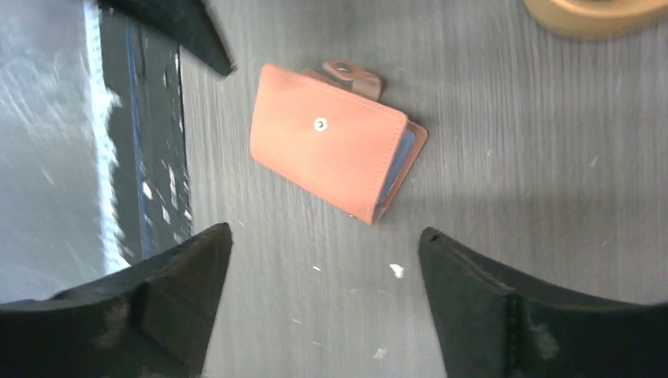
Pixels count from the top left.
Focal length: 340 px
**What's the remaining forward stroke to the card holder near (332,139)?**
around 8.1 cm

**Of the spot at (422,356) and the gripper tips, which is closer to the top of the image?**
the gripper tips

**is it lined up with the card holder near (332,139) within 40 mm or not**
yes

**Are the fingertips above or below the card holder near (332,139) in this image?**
below

